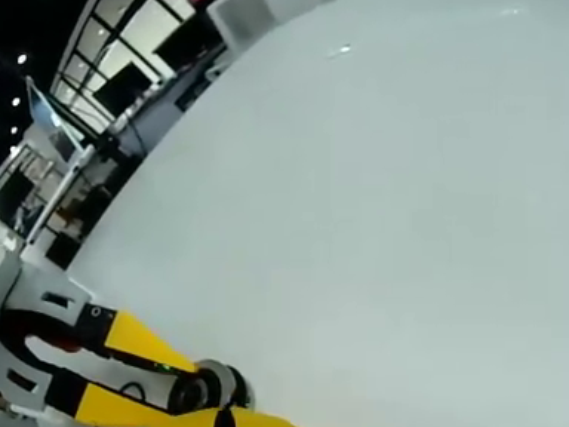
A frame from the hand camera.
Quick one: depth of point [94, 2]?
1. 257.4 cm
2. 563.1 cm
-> 1
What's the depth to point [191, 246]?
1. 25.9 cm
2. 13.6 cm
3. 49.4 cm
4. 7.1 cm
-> 1
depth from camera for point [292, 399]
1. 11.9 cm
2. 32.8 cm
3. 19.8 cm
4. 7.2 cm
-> 1
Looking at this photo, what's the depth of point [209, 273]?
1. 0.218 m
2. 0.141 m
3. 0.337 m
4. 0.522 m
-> 1
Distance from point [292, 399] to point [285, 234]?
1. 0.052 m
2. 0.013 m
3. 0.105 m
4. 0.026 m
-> 3
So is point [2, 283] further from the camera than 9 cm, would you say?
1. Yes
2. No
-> 1
